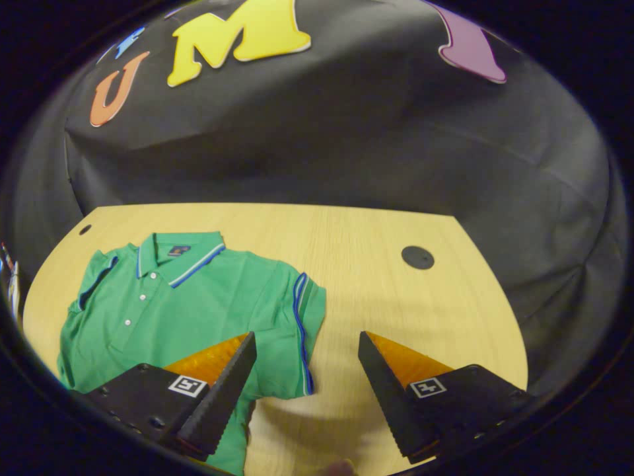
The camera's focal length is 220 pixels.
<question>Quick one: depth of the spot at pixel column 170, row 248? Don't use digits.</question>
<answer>Twenty-nine centimetres.</answer>
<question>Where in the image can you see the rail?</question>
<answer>Rail not found.</answer>
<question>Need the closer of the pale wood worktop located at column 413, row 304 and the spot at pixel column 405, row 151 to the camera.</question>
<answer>The pale wood worktop located at column 413, row 304.</answer>
